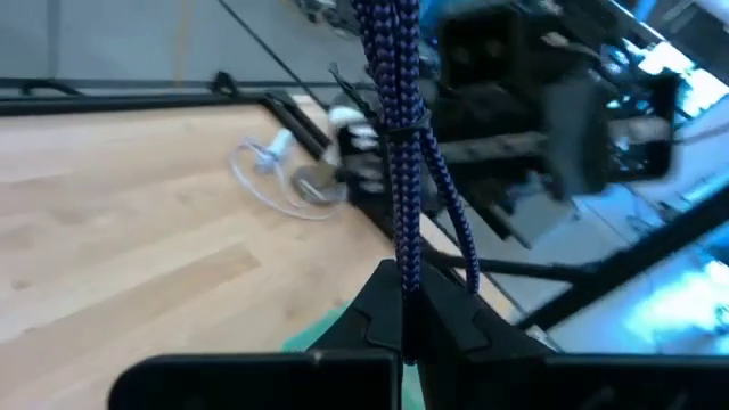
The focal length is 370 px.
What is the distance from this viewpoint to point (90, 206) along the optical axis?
0.46 meters

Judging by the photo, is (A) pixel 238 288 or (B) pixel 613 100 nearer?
(B) pixel 613 100

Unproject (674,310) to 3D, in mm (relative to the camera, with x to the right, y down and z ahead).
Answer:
(3133, 1039, 3715)

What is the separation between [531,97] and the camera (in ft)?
0.66

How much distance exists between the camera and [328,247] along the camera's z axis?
0.65 meters

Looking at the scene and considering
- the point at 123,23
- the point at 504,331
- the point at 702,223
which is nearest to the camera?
the point at 504,331

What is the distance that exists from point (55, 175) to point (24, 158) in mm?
38

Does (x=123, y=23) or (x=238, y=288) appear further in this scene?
(x=123, y=23)

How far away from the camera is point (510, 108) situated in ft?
0.67

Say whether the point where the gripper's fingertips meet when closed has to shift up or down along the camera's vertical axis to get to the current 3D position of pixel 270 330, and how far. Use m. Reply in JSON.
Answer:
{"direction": "down", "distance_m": 0.142}

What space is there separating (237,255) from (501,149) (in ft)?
1.42

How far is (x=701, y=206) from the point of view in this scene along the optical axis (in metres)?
0.47

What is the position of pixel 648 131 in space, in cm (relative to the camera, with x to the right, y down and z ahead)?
(14.6, -4.0, 18.9)

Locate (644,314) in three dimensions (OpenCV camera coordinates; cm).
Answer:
(262.8, 101.2, 346.4)

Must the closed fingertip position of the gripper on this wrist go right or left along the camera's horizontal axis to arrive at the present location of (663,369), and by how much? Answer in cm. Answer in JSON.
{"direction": "right", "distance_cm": 1.8}

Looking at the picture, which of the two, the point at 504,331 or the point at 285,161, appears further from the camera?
the point at 285,161

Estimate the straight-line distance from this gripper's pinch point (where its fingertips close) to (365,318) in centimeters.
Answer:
4.1

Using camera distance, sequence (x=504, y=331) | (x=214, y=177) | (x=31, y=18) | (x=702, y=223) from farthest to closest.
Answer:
1. (x=31, y=18)
2. (x=214, y=177)
3. (x=702, y=223)
4. (x=504, y=331)

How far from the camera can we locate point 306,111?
36.06 inches

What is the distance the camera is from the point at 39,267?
0.39m

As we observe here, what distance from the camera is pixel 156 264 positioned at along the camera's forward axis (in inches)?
18.03

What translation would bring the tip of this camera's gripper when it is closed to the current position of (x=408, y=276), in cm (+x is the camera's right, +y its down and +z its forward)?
(0.0, -0.3, -2.0)

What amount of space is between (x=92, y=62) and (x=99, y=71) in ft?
0.22

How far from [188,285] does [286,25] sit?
3599mm

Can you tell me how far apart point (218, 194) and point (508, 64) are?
0.50 m

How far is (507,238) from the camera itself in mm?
1000

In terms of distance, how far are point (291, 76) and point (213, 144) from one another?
2433 millimetres
